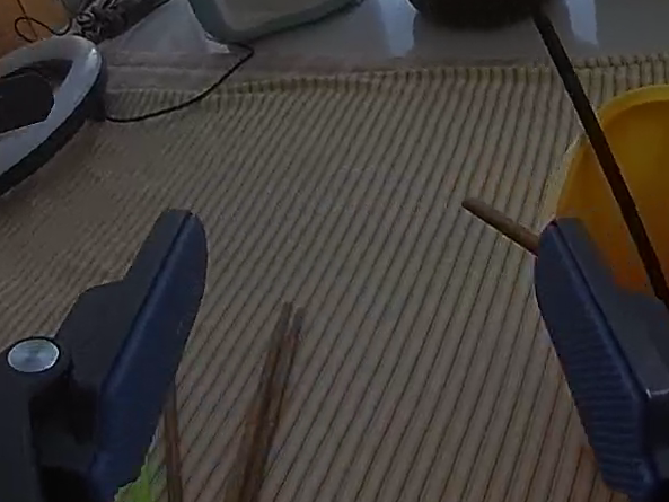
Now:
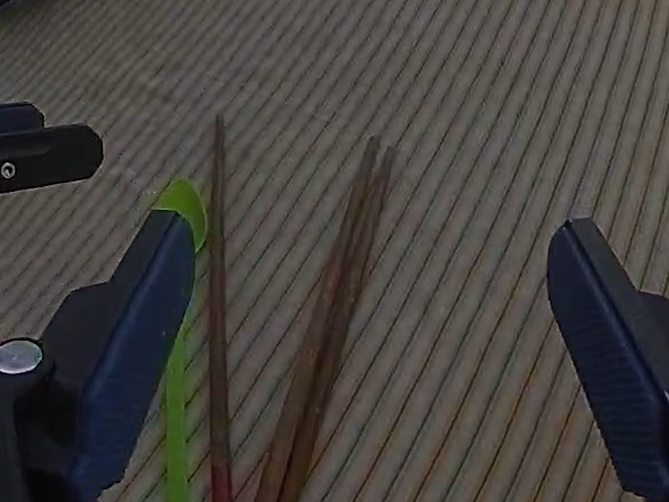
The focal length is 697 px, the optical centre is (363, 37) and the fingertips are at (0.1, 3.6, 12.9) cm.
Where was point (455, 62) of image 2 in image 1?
[354, 234]
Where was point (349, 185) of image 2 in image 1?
[267, 341]
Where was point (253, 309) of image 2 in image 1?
[199, 438]
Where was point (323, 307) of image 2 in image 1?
[250, 433]
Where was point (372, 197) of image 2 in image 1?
[286, 350]
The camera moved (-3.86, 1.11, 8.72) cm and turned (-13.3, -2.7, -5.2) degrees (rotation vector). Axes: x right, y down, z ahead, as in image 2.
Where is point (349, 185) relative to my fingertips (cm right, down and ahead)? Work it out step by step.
Same point in image 1: (267, 341)
Lens distortion: too large to triangulate
Depth by eye ≈ 29.6 cm
Right of the camera = (x - centre x) * depth / focal length = (349 - 363) * 29.6 / 697 = -0.6 cm
Down from the camera = (y - centre y) * depth / focal length = (185 - 37) * 29.6 / 697 = 6.3 cm
From the fingertips = (right, down, depth) - fingertips = (-0.6, 6.3, 29.6) - (0.1, 3.6, 12.9) = (-0.7, 2.7, 16.7) cm
Would the fingertips close on that exact spot? no
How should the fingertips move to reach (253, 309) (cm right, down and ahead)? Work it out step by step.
Same point in image 1: (199, 438)
Lens distortion: too large to triangulate
Depth by eye ≈ 25.9 cm
Right of the camera ≈ -4.4 cm
Down from the camera ≈ 10.8 cm
From the fingertips = (right, down, depth) - fingertips = (-4.4, 10.8, 25.9) - (0.1, 3.6, 12.9) = (-4.5, 7.2, 13.0) cm
Would the fingertips close on that exact spot? no
